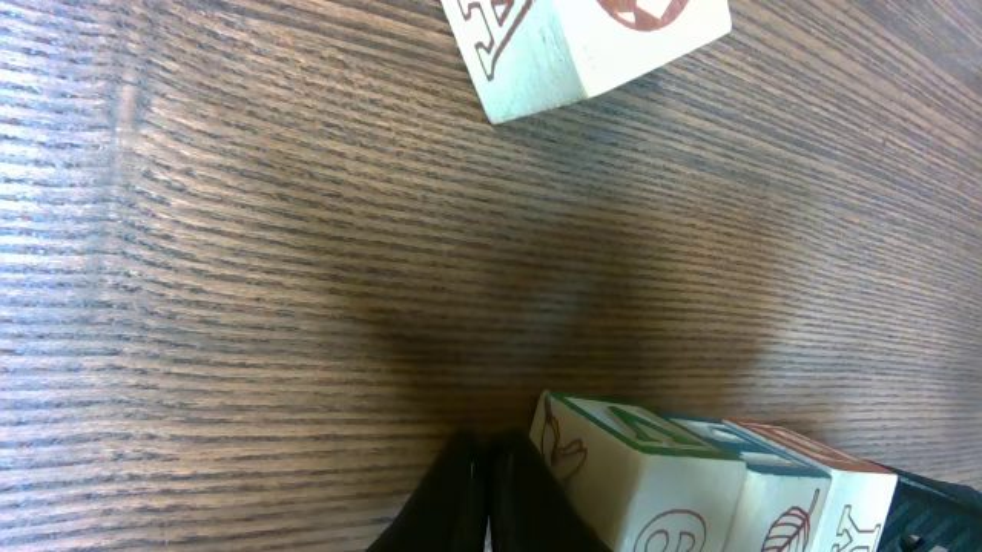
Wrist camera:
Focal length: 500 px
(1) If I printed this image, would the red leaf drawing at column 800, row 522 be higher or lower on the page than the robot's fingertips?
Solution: Lower
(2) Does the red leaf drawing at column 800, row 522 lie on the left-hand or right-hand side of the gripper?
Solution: Right
